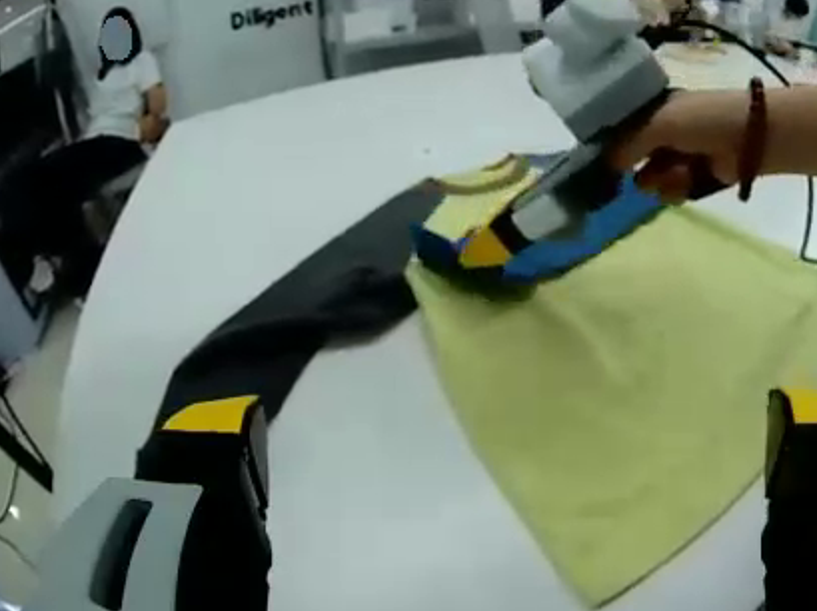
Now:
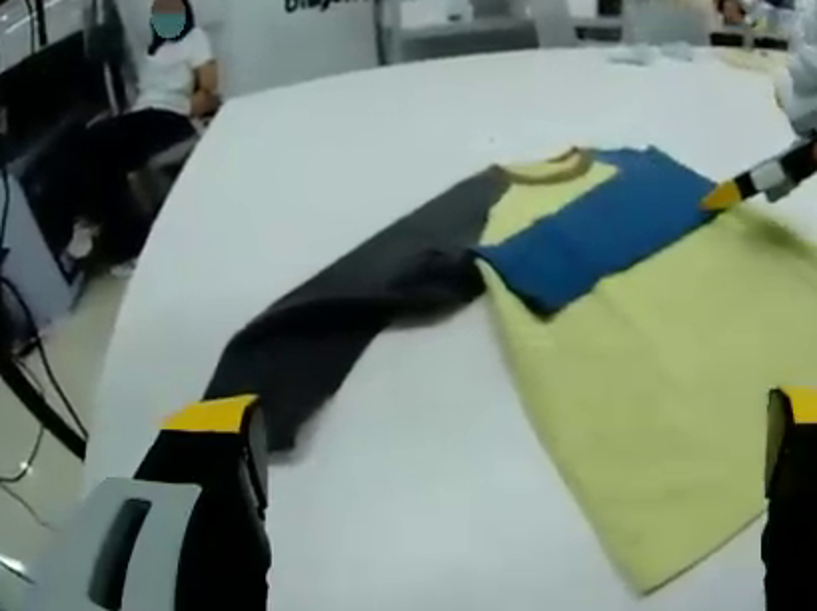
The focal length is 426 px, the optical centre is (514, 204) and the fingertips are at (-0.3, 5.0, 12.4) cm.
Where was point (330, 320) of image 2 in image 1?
[269, 343]
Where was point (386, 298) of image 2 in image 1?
[319, 319]
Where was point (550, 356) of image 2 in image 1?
[485, 368]
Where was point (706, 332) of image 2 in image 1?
[649, 334]
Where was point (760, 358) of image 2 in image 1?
[708, 356]
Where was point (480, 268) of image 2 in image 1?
[412, 283]
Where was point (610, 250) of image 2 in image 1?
[546, 256]
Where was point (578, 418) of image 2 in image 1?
[516, 430]
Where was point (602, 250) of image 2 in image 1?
[538, 257]
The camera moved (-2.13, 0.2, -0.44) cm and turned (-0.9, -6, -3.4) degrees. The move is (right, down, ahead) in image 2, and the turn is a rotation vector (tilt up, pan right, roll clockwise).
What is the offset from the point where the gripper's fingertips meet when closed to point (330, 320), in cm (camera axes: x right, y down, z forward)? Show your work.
In image 1: (269, 343)
Lens distortion: too large to triangulate
Depth by eye ≈ 28.3 cm
Right of the camera ≈ -13.5 cm
Down from the camera ≈ 8.5 cm
Offset = (right, down, depth) - fingertips = (-13.5, 8.5, 28.3) - (-0.3, 5.0, 12.4) = (-13.2, 3.5, 15.9) cm
Would the fingertips close on that exact spot? no
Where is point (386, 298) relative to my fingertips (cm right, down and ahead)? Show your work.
In image 1: (319, 319)
Lens distortion: too large to triangulate
Depth by eye ≈ 30.0 cm
Right of the camera ≈ -9.5 cm
Down from the camera ≈ 7.0 cm
Offset = (right, down, depth) - fingertips = (-9.5, 7.0, 30.0) - (-0.3, 5.0, 12.4) = (-9.2, 2.0, 17.6) cm
Would the fingertips close on that exact spot? no
